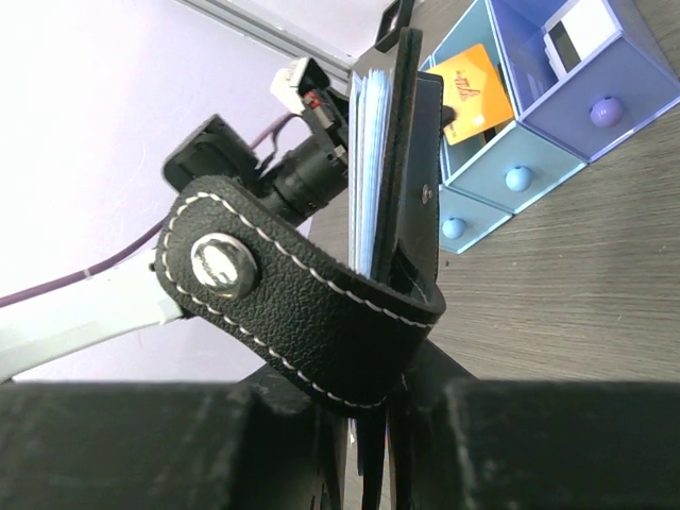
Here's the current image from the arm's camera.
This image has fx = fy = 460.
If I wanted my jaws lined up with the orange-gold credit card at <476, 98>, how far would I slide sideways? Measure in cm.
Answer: right 8.5 centimeters
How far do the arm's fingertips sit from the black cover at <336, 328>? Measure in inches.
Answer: 3.3 inches
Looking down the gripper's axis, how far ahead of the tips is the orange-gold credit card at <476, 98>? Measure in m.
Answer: 0.265 meters
